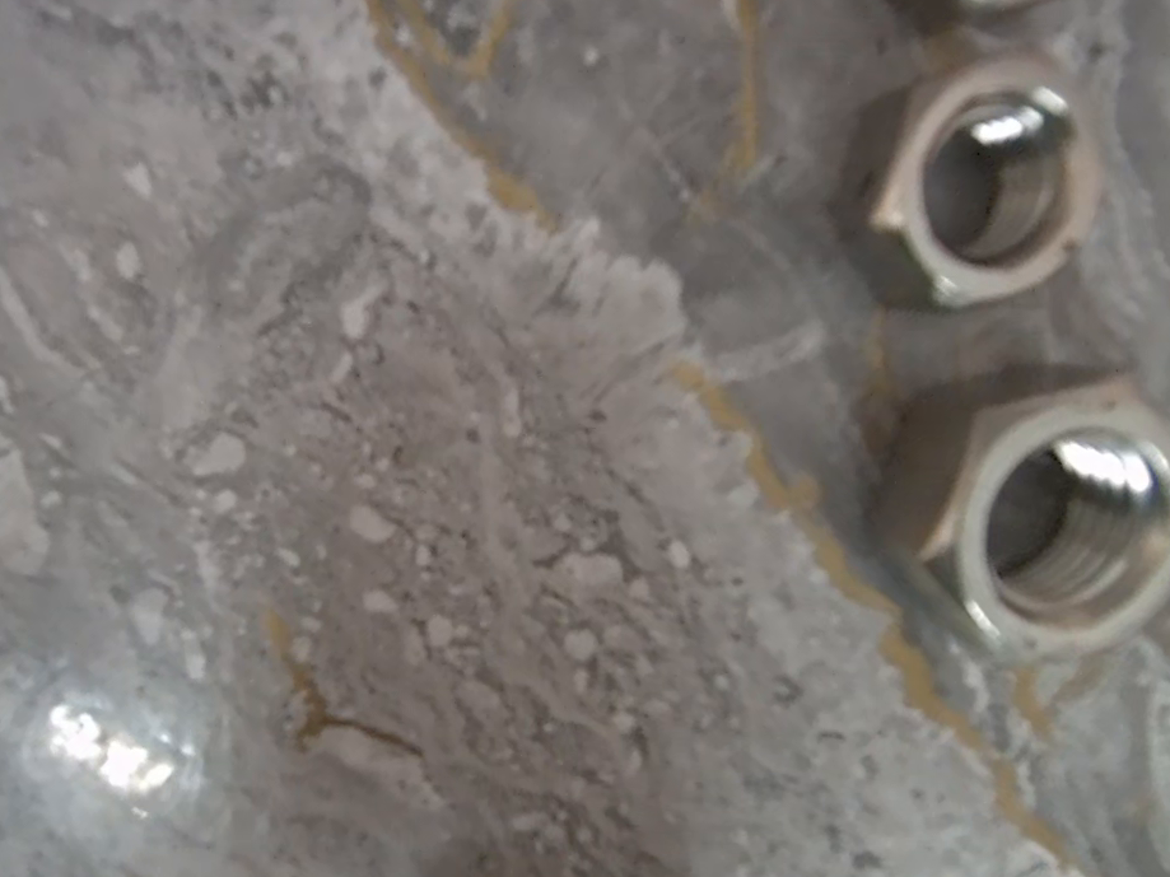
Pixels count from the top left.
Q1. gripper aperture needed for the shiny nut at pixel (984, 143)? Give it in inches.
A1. 0.8 inches

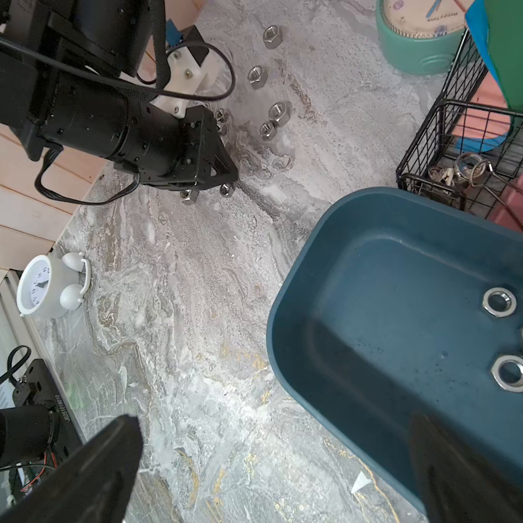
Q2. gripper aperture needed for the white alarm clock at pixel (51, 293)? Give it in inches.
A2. 4.5 inches

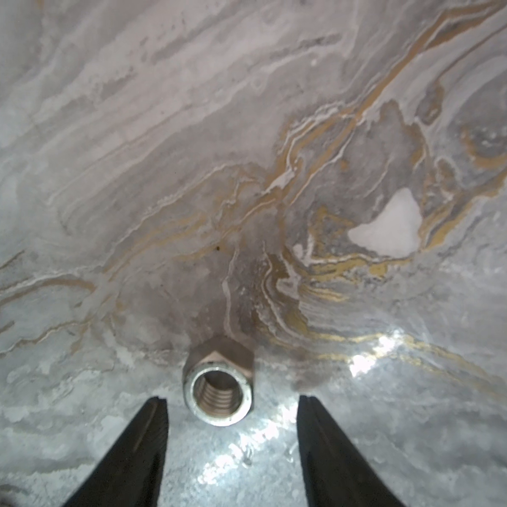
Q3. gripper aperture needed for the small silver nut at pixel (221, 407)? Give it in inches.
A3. 0.9 inches

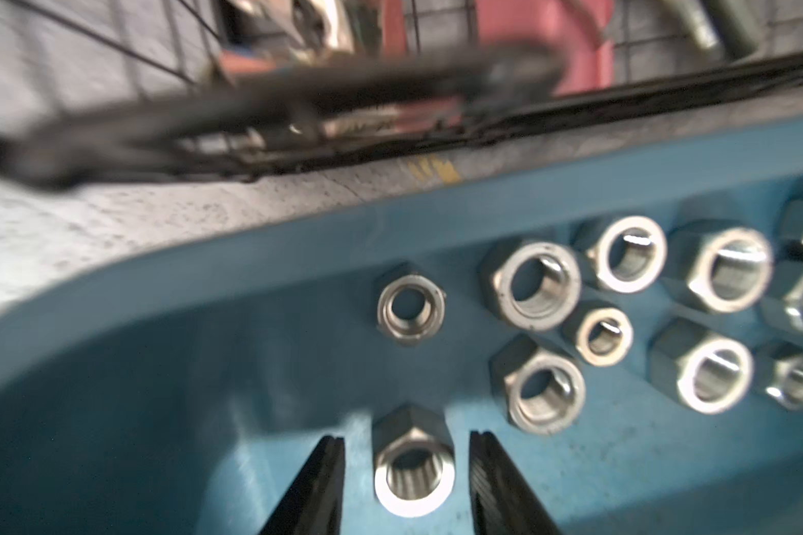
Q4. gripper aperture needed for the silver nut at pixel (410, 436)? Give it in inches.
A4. 0.9 inches

